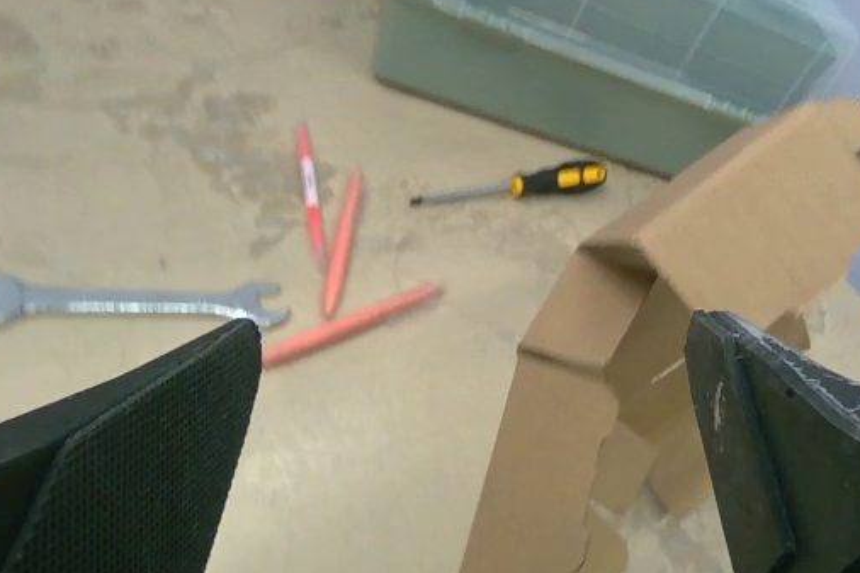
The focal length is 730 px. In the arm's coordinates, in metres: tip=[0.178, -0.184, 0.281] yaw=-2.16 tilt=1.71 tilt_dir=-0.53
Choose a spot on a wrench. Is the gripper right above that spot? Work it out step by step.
Wrench: at (17, 300)
Where the gripper would land: below the image
Gap right in the image ≈ -0.175 m
Gap up in the image ≈ 0.170 m
Image right, in the arm's axes = (cos(yaw), sin(yaw)) = (cos(-2.16), sin(-2.16)) = (-0.556, -0.831)
Image up, in the arm's axes = (-sin(yaw), cos(yaw)) = (0.831, -0.556)
Move = gap right × image right + gap up × image up = -0.175 × (-0.556, -0.831) + 0.170 × (0.831, -0.556) = (0.239, 0.051) m
Target = tip + move = (0.178, -0.184) + (0.239, 0.051) = (0.417, -0.133) m
Distance to move = √(0.239² + 0.051²) = 0.244 m
Lined up (within 0.02 m)? 0.244 ≥ 0.02, so no
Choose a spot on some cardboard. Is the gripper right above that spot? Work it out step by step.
Cardboard: at (738, 242)
Where the gripper would land: below the image
Gap right in the image ≈ 0.095 m
Gap up in the image ≈ 0.081 m
Image right, in the arm's axes = (cos(yaw), sin(yaw)) = (cos(-2.16), sin(-2.16)) = (-0.556, -0.831)
Image up, in the arm's axes = (-sin(yaw), cos(yaw)) = (0.831, -0.556)
Move = gap right × image right + gap up × image up = 0.095 × (-0.556, -0.831) + 0.081 × (0.831, -0.556) = (0.014, -0.124) m
Target = tip + move = (0.178, -0.184) + (0.014, -0.124) = (0.192, -0.308) m
Distance to move = √(0.014² + (-0.124)²) = 0.125 m
Lined up (within 0.02 m)? 0.125 ≥ 0.02, so no
